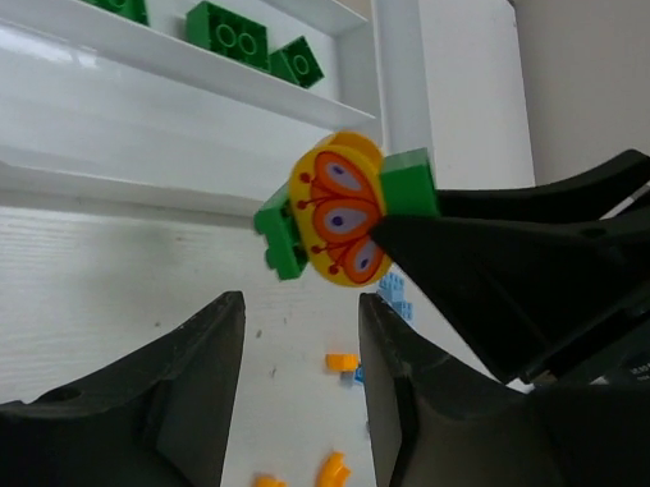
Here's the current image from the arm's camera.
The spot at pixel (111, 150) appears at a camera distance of 253 millimeters.
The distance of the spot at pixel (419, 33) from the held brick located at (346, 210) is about 302 millimeters.
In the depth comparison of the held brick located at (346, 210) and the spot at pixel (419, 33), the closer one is the held brick located at (346, 210).
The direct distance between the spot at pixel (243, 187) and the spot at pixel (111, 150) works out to 85 millimeters.
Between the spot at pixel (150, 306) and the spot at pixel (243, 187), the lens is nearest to the spot at pixel (150, 306).
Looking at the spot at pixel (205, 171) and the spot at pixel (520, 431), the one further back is the spot at pixel (205, 171).
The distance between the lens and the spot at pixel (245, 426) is 293 millimeters.
